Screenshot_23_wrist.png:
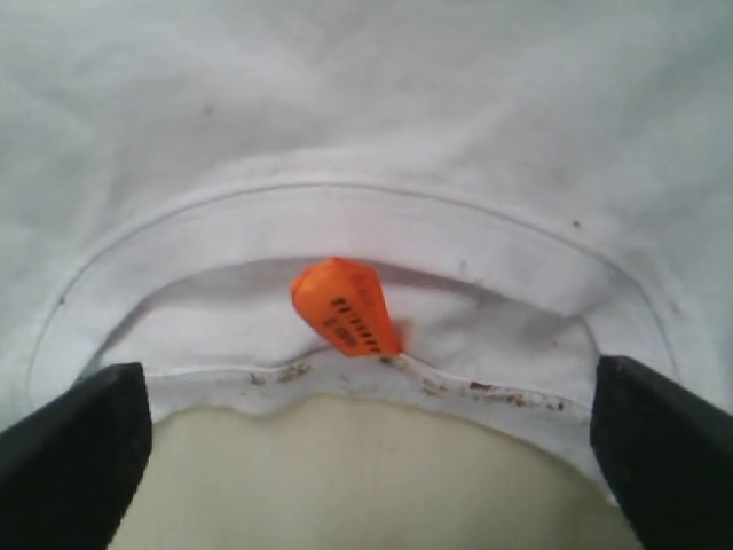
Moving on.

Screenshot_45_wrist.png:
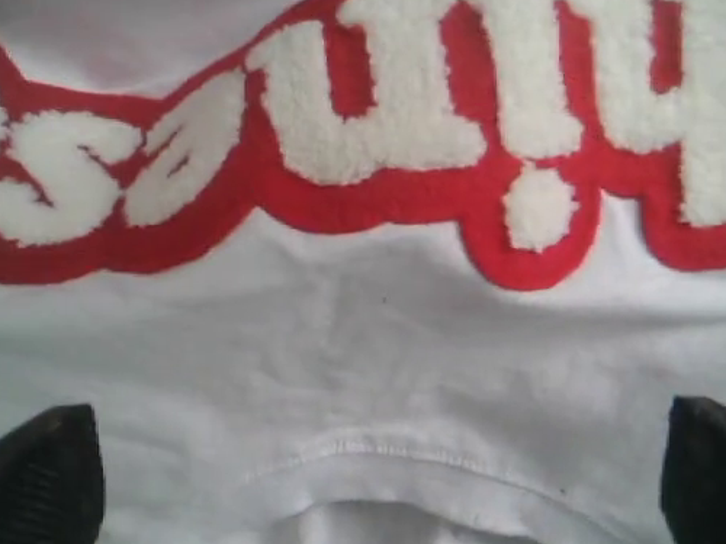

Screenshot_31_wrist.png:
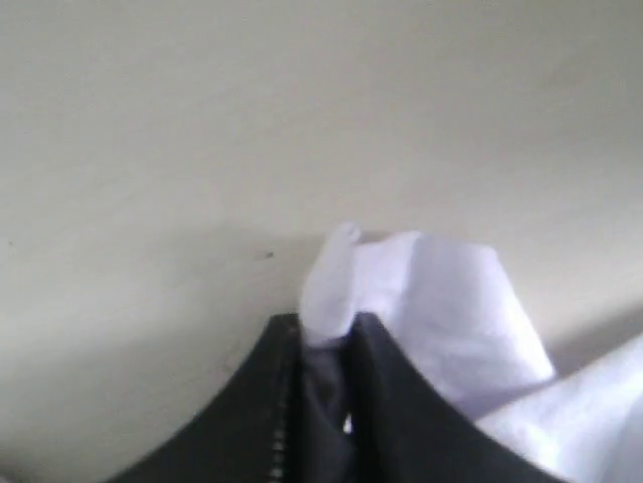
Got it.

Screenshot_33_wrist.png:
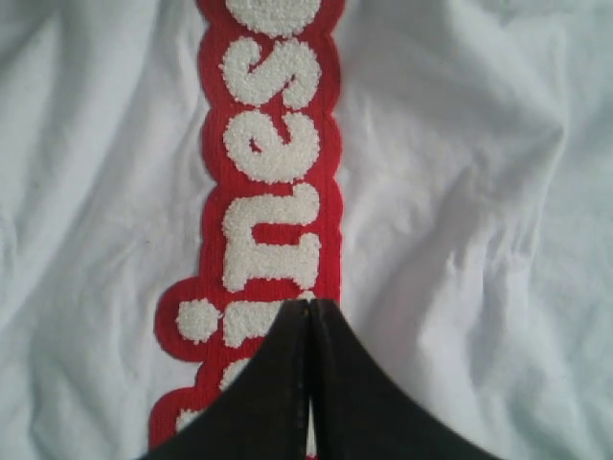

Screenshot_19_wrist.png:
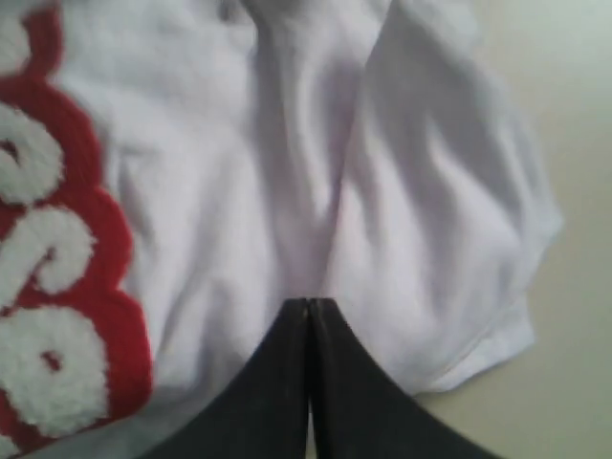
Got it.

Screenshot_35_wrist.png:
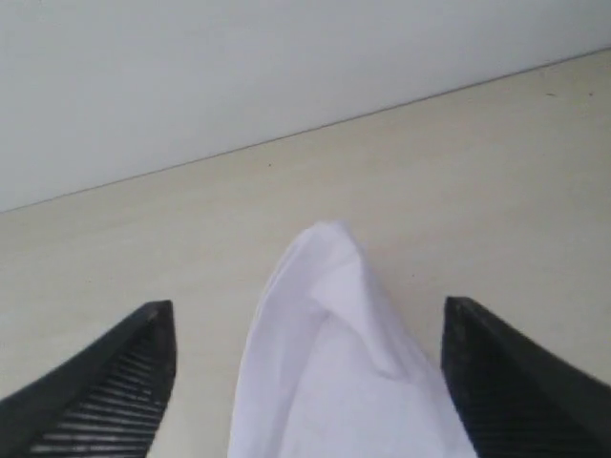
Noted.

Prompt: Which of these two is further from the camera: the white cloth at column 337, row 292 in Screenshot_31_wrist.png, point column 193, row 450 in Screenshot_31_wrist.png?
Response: the white cloth at column 337, row 292 in Screenshot_31_wrist.png

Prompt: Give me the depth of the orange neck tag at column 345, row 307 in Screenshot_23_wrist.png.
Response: 13.0 cm

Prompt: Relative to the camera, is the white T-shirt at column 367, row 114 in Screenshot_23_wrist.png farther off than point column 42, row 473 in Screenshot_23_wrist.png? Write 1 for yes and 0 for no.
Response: 1

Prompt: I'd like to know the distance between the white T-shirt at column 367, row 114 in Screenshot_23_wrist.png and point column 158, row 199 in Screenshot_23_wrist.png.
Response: 6.2 cm

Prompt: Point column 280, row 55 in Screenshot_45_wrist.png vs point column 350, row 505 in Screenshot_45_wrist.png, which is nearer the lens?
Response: point column 280, row 55 in Screenshot_45_wrist.png

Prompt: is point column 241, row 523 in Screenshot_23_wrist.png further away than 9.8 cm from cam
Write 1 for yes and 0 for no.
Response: 1

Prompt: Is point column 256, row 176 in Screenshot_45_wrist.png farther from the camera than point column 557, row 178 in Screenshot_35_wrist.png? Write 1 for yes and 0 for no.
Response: 0

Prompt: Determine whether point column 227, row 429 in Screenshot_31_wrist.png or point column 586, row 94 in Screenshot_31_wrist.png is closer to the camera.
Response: point column 227, row 429 in Screenshot_31_wrist.png

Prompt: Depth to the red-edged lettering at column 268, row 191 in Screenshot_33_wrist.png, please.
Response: 21.3 cm

